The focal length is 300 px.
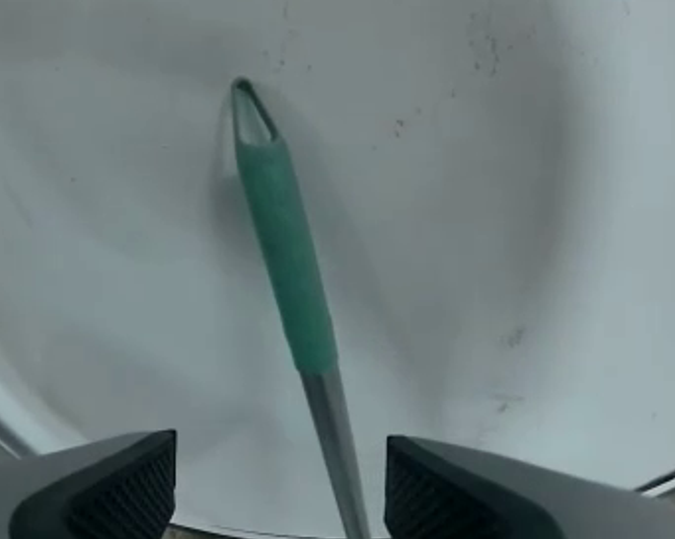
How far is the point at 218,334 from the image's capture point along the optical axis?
166 millimetres

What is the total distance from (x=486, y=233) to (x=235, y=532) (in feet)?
2.009

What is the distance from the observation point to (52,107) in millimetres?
96

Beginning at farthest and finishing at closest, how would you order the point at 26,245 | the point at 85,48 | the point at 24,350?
the point at 24,350
the point at 26,245
the point at 85,48

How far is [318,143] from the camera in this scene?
0.115m

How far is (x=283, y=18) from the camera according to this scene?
0.299 ft

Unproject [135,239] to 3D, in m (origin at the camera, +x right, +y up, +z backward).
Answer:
(-0.104, 0.017, -0.133)

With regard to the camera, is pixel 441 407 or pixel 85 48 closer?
pixel 85 48

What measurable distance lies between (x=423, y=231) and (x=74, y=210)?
7.06 inches

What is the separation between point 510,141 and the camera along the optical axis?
0.371 feet

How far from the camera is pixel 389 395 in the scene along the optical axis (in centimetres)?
19.0

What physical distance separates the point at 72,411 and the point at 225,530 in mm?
382

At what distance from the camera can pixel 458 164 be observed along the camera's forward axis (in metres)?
0.118

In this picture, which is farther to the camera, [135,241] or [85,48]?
[135,241]

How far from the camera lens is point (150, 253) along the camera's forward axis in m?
0.138

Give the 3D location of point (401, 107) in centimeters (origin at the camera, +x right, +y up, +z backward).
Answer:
(2.5, 6.1, -10.8)

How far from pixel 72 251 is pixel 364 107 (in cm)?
17.6
